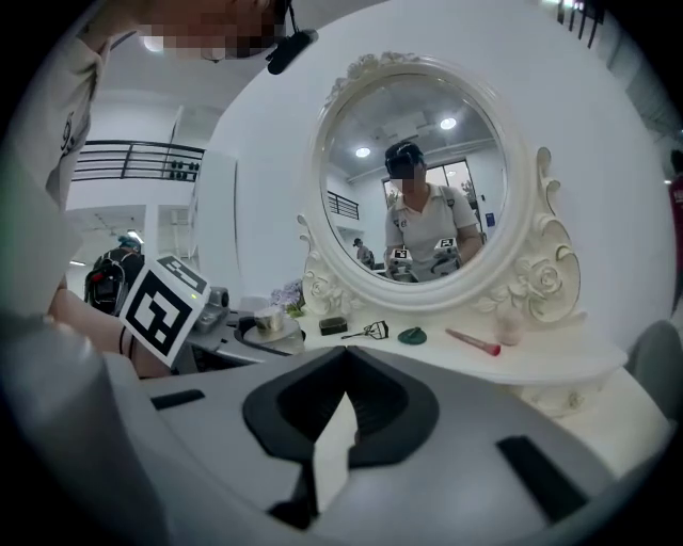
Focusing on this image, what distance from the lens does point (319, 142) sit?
405 mm

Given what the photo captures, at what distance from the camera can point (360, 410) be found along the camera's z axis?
0.084 meters

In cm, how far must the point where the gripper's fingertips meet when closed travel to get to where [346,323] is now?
26.9

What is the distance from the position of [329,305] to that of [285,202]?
1.393 feet

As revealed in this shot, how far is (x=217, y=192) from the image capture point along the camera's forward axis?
854 mm

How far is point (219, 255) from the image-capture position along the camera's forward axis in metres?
0.873

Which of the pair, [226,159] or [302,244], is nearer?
[302,244]

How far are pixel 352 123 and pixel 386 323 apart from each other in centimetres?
56.2

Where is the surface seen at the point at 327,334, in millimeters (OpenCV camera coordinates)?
(-39, 147, 357)

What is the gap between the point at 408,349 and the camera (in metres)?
0.252

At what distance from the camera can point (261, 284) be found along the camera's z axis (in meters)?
0.768

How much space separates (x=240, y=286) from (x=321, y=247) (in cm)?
88.1

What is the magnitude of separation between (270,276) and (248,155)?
82.8cm

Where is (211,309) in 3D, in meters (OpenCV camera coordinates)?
(-0.136, 0.040, 0.137)

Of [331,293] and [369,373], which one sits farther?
[331,293]

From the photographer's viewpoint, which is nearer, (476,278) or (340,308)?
(476,278)

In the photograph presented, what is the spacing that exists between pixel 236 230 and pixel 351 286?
1.002 metres

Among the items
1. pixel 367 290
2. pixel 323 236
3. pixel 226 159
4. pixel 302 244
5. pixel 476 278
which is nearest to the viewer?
pixel 476 278

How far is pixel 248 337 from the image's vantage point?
15.6cm

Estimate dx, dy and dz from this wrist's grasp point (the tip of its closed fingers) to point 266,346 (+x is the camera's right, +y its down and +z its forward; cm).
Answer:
(-7.3, 2.5, 4.2)

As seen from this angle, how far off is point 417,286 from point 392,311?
7.9 centimetres

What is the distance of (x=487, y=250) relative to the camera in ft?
0.736

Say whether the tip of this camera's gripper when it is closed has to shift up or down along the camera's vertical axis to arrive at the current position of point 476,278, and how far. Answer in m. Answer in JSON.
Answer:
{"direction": "up", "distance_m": 0.039}

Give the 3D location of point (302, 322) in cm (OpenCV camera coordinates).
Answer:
(-12.4, 15.6, 46.3)

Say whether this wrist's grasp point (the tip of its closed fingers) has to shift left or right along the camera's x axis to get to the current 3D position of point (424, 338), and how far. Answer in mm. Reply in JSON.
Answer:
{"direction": "right", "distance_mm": 155}

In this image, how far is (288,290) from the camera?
1.673ft

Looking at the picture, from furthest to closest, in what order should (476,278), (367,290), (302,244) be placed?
1. (302,244)
2. (367,290)
3. (476,278)
